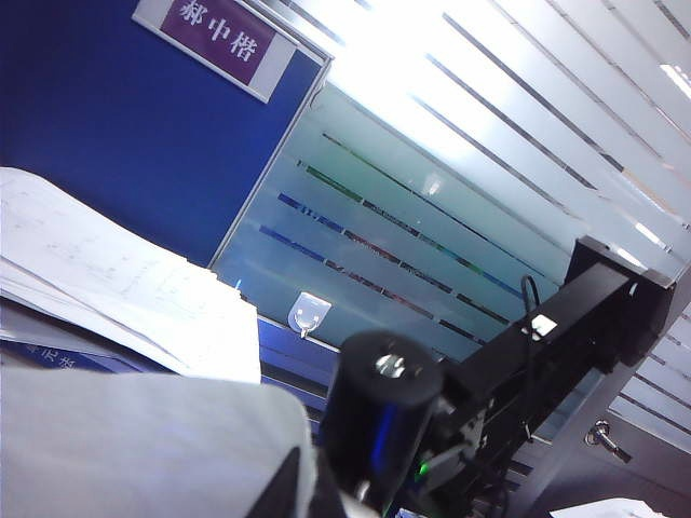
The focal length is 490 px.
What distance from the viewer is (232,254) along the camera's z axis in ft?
2.581

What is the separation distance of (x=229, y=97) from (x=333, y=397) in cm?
47.2

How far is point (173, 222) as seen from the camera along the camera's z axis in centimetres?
66.9

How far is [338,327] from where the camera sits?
0.889m

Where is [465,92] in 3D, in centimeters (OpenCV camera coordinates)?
(17.9, -27.1, 79.2)

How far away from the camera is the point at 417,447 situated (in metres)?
0.288

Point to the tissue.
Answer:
(141, 442)

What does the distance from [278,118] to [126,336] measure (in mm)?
350

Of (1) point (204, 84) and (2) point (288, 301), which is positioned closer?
(1) point (204, 84)

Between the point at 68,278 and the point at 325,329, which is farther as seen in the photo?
the point at 325,329

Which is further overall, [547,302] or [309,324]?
[309,324]

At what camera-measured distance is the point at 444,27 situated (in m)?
0.744

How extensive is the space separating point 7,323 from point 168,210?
0.914 ft

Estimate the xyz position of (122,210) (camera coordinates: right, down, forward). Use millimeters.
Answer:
(-304, -65, 644)

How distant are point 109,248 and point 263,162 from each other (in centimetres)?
22.9

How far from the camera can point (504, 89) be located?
0.806m

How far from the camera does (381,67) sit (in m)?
0.743

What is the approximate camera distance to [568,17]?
794mm
